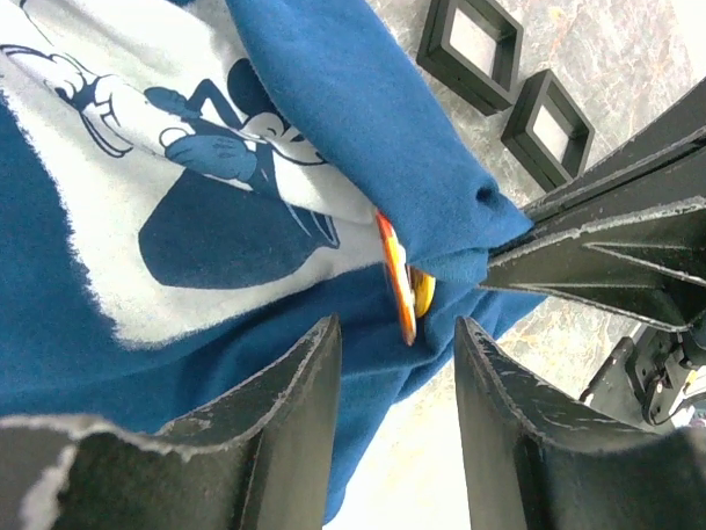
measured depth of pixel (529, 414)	0.076 m
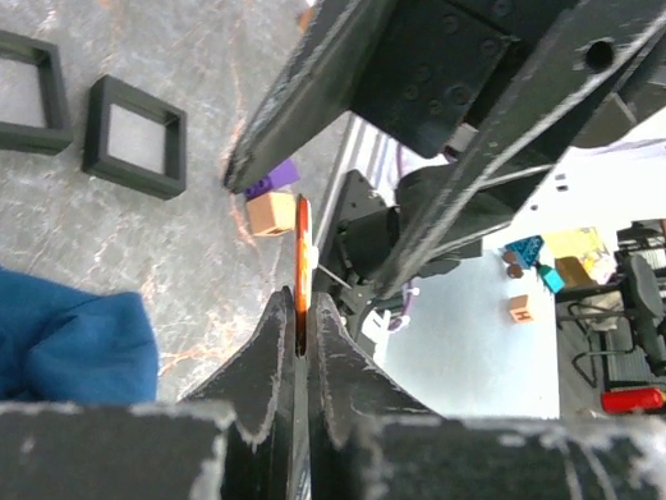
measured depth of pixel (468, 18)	0.172 m
